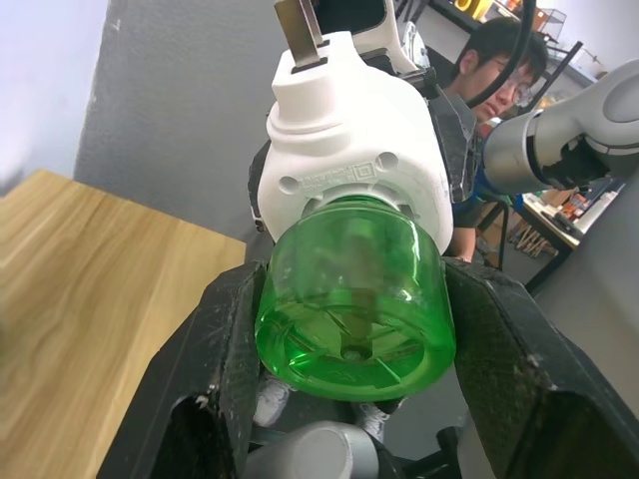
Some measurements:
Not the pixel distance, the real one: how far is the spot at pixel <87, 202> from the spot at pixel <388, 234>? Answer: approx 49.4 cm
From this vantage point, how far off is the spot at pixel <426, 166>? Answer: Looks like 10.0 cm.
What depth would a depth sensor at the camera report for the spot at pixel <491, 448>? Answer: It's 7.2 cm away.
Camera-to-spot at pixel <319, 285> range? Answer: The camera is 7.8 cm from the spot at pixel <319, 285>.
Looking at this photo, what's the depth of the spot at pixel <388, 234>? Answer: Depth: 8.7 cm.
